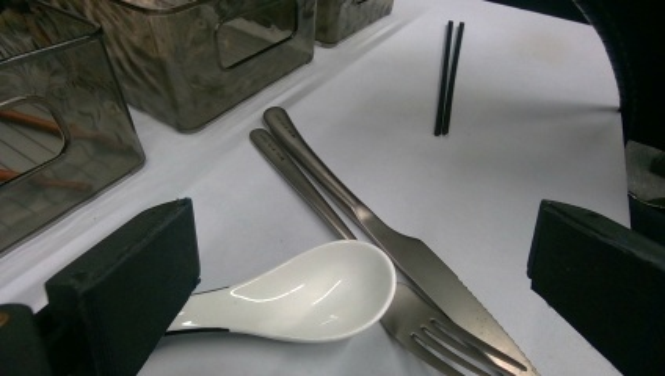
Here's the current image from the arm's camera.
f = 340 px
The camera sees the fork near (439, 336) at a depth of 14cm.
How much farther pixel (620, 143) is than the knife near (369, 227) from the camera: 9cm.
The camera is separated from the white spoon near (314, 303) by 14cm.
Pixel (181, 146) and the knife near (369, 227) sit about 13cm from each other.
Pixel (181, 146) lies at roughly 22cm from the camera.
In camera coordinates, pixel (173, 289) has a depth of 8cm.
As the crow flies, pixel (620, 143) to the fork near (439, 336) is 24cm.
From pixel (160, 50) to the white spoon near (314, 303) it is 16cm.
